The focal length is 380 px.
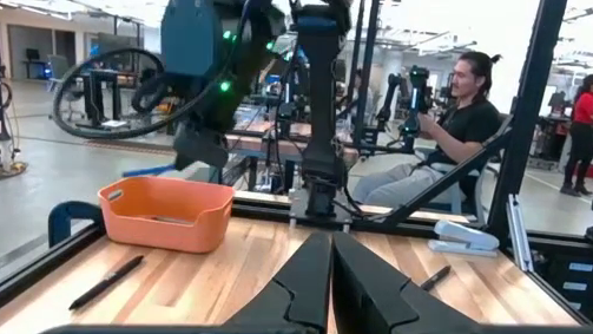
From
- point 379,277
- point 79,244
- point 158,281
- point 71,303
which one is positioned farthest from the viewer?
point 79,244

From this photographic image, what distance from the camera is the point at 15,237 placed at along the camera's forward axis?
2.356m

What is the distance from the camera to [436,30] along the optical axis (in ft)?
14.014

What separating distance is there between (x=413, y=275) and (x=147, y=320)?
395 mm

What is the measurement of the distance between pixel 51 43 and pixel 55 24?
1.270 ft

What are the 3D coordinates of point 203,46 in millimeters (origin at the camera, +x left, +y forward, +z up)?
(88, 369, 114)

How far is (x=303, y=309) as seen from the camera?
6.2 cm

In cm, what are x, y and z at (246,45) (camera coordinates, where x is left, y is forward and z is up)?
(4.8, 38.0, 11.8)

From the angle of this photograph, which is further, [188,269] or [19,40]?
[19,40]

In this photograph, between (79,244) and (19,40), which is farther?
(19,40)

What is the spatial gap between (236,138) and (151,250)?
1.235 m

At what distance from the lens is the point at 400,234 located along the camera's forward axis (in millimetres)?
765

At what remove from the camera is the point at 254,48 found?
0.383 metres

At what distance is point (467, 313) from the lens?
508 mm

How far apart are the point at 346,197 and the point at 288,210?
132 millimetres

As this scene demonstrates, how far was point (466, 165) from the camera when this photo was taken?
738mm

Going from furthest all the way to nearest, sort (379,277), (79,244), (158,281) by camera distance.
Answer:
1. (79,244)
2. (158,281)
3. (379,277)

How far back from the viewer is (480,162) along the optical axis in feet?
2.406

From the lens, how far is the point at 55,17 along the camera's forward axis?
4.620m

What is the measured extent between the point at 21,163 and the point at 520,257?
13.907ft

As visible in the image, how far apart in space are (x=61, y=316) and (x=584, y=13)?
5.291m

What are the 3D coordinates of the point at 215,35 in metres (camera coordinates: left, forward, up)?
(0.076, 0.366, 0.123)
